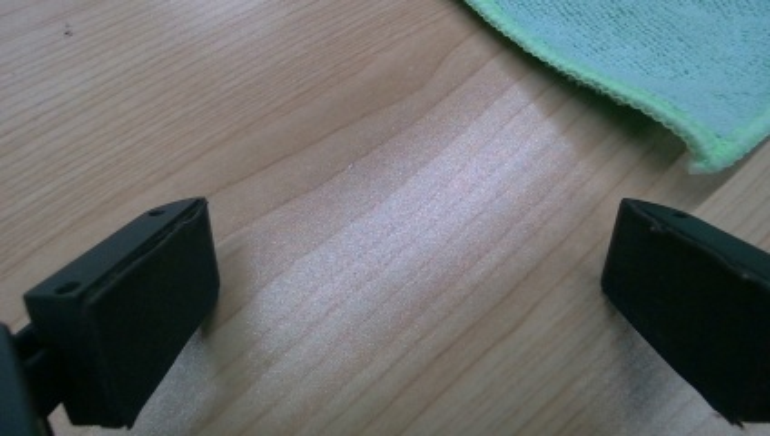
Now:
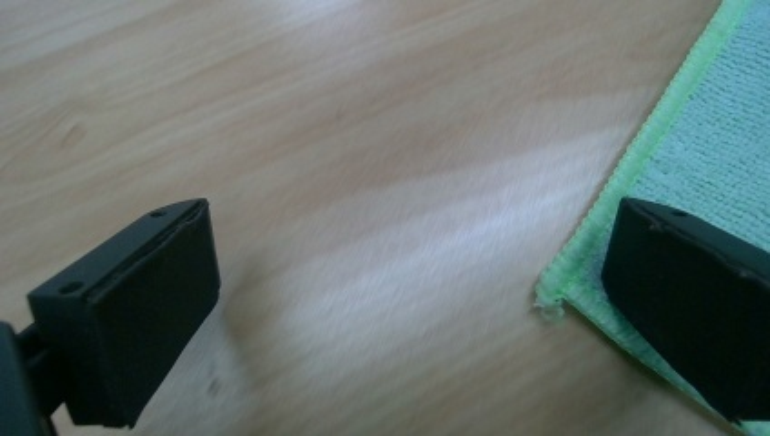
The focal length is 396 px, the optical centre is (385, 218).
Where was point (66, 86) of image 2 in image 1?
out of view
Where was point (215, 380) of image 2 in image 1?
[70, 33]
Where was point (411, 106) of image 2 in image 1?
out of view
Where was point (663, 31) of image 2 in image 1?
out of view
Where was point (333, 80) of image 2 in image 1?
out of view
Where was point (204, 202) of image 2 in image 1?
on the gripper
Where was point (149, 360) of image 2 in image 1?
on the gripper
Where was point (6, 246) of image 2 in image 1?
out of view
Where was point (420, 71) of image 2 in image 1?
out of view
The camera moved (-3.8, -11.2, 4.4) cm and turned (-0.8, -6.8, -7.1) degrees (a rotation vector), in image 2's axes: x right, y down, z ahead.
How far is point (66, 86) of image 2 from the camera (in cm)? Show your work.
In image 1: out of view, so can't triangulate
Depth by eye ≈ 13.0 cm
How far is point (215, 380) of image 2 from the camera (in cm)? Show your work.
In image 1: (70, 33)
Lens distortion: small
Without the rotation = (70, 33) rotated by (0.8, 6.8, 7.1) degrees = (161, 9)
Shift in y = 9 - 380 = -371 px
Pixels from centre = 9 - 218 = -209 px
Depth = (focal length · move down - pixels from centre · move ahead) / shift = (396 · (-11.2) - (-209) · 4.4) / (-371) = (-4435.2 - (-919.6)) / (-371) = -3515.6 / (-371) = 9.5 cm
